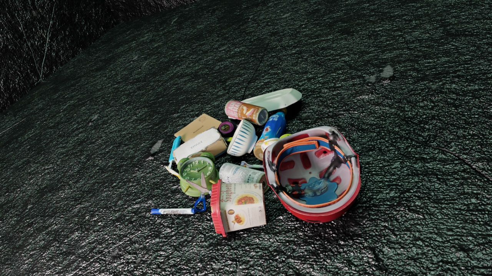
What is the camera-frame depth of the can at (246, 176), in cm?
97.0
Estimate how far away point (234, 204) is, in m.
0.80
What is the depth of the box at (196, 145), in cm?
113.3
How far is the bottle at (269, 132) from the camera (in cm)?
108.8
